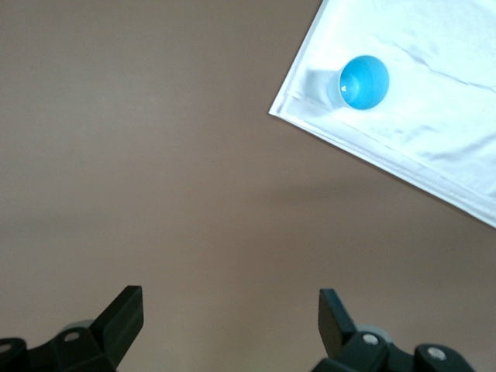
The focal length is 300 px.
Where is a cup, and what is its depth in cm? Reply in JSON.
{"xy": [364, 81], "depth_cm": 48.3}
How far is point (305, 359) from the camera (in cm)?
63.0
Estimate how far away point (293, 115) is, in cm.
51.0
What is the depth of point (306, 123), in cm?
51.4
